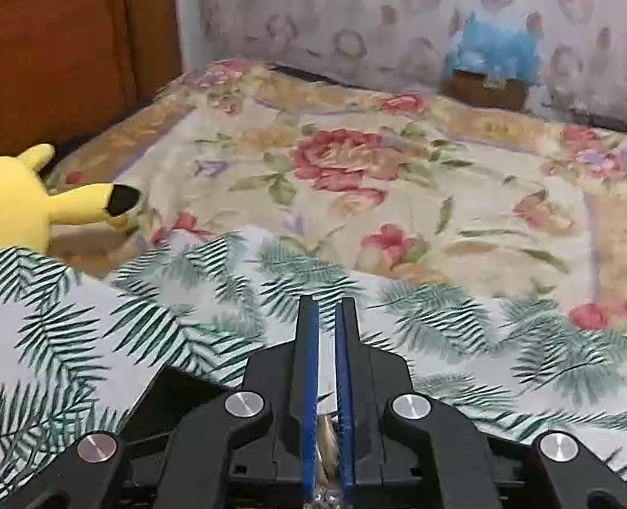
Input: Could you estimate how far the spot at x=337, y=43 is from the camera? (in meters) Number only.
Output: 1.941
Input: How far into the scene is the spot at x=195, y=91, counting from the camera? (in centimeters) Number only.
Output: 127.3
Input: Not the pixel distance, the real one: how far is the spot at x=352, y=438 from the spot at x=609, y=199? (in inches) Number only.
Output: 43.8
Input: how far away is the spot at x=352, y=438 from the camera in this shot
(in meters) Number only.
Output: 0.080
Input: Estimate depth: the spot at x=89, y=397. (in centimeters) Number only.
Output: 31.0
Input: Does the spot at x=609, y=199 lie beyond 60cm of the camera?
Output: yes
